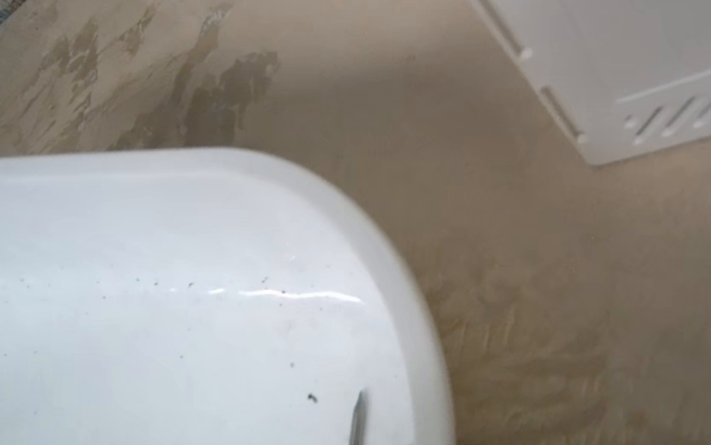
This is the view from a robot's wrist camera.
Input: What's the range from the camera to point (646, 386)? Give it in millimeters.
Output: ~106 millimeters.
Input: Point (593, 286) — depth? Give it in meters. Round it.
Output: ~0.12 meters.
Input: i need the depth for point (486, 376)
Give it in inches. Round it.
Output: ~5 inches.
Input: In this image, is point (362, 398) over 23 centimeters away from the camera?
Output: No.
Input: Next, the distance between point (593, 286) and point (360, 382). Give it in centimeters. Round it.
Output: ~7 centimeters.
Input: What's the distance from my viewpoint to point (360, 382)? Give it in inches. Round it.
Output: ~6 inches.
